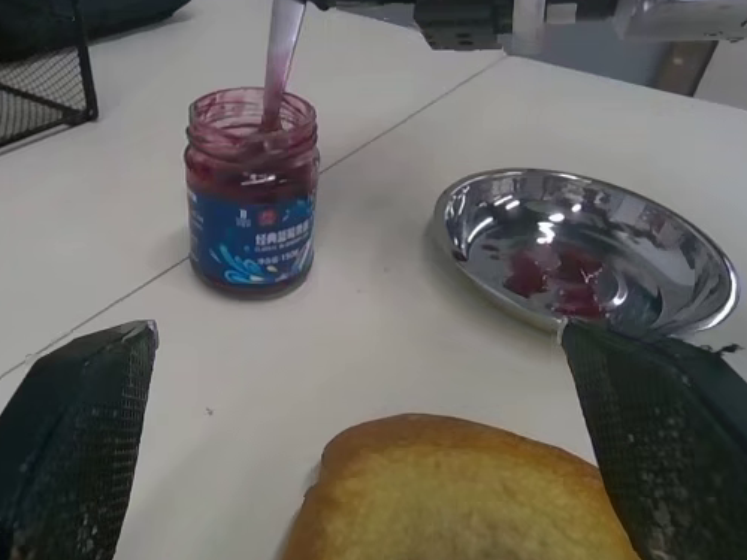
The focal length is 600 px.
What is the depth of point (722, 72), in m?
0.867
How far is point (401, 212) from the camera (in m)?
0.341
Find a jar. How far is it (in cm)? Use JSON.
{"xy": [250, 173], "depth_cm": 23.2}
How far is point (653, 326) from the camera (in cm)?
26.5
